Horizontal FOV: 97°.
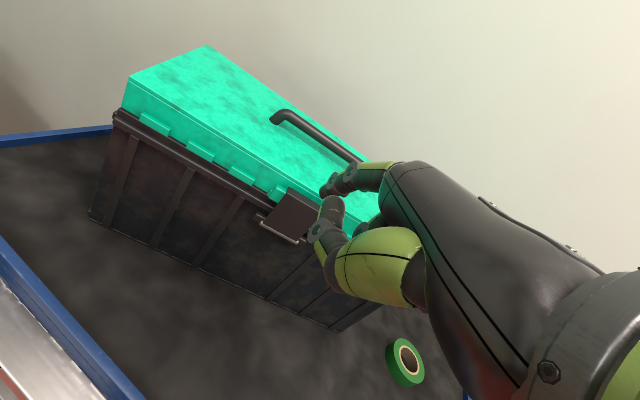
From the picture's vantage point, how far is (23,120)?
1.034m

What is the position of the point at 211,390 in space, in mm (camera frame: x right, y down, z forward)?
(-103, 181, 274)

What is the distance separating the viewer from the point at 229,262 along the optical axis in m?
0.332

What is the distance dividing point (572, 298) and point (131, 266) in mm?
353

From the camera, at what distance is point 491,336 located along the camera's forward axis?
0.212 ft

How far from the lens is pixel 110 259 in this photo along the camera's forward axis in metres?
0.295

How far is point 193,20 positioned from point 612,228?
33.81 inches

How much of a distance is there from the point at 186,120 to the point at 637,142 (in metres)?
0.573

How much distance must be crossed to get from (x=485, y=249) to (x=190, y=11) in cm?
75.3

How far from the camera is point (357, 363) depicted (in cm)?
39.4

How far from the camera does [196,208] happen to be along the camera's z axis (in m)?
0.287

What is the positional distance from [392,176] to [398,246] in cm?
4.3

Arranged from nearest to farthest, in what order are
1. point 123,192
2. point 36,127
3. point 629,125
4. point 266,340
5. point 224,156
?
point 224,156 < point 123,192 < point 266,340 < point 629,125 < point 36,127

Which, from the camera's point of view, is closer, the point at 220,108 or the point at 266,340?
the point at 220,108

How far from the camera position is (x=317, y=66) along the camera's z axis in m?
0.543

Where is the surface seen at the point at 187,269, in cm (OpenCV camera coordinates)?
(-15.6, 8.2, 33.7)

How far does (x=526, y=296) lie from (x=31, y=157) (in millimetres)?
446

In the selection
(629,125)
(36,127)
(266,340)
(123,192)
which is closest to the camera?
(123,192)

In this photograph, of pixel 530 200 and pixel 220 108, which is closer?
pixel 220 108

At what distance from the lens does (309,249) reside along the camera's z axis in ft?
1.017

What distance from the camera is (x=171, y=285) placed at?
0.315 m

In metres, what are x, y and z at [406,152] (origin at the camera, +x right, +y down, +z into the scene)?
(0.159, -0.087, 0.528)
